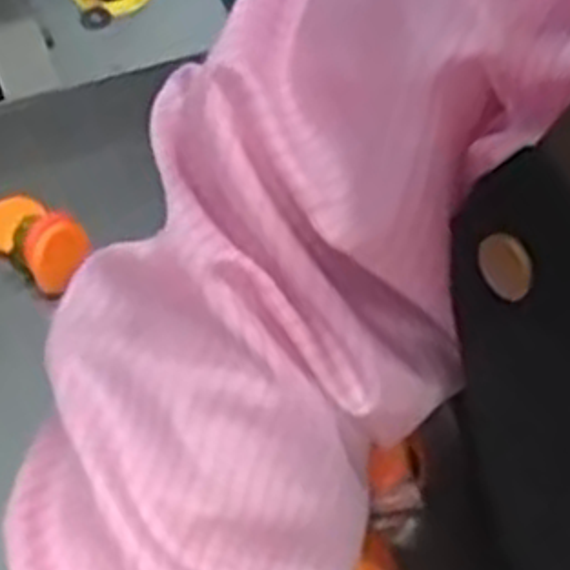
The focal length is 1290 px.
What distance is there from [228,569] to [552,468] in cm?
10.4

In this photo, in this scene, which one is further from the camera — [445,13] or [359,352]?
[359,352]

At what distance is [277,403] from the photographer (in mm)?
342

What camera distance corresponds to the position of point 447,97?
29.1cm

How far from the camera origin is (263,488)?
1.149 ft

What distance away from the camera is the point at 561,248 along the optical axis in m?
0.27

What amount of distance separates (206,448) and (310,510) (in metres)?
0.04

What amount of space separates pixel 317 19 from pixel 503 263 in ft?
0.32

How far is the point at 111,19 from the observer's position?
0.90 meters

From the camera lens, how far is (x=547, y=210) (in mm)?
268

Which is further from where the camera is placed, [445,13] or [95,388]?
[95,388]

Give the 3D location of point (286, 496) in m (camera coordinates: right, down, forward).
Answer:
(0.001, 0.058, 0.353)

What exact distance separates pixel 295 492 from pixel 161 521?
1.48 inches

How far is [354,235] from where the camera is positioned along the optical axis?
0.32 metres

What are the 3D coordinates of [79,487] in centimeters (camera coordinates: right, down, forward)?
(-6.0, 5.9, 37.7)

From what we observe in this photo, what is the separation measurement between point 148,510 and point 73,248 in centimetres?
22.7

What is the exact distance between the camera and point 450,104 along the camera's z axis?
293mm

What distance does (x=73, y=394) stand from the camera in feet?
1.18

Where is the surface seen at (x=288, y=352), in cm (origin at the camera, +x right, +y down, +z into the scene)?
(0.1, 1.8, 34.3)

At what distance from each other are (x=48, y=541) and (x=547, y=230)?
0.17 m
